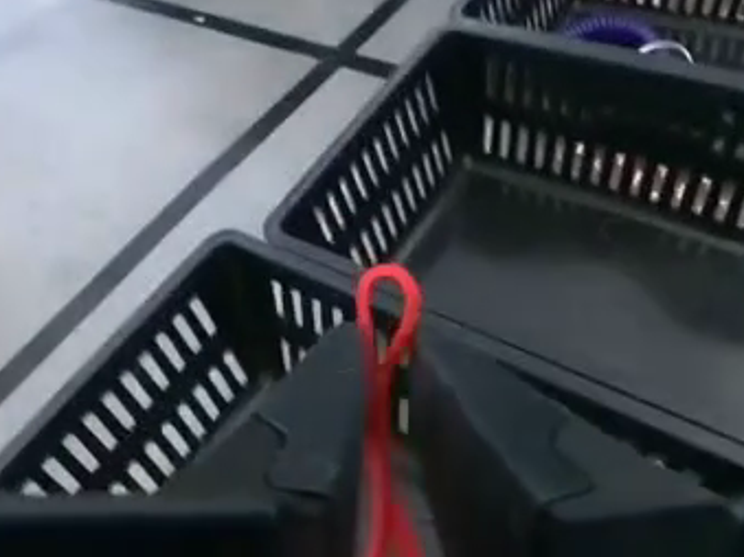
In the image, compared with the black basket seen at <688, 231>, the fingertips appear lower.
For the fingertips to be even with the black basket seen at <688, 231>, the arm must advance 134mm.
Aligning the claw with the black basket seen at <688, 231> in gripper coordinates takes 114mm to the right and 25mm down.
